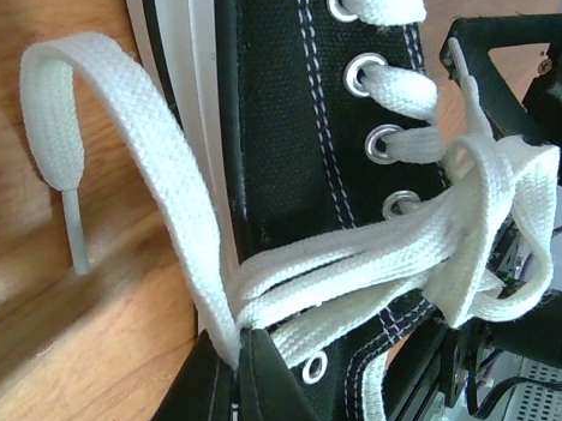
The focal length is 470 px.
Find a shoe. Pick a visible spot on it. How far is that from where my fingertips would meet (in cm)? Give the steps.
Where the fingertips would meet: pixel (235, 357), depth ≈ 9.5 cm
Shoe: pixel (277, 11), depth ≈ 8.4 cm
Ahead = object depth - fingertip depth = 8.4 - 9.5 = -1.1 cm
Right of the fingertips ≈ 0.8 cm
Down from the fingertips ≈ -6.6 cm
Straight-line distance = √(ahead² + right² + down²) = √((-1.1)² + 0.8² + (-6.6)²) = 6.7 cm
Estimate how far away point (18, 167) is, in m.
0.086
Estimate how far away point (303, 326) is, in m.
0.106
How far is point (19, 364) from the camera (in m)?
0.093
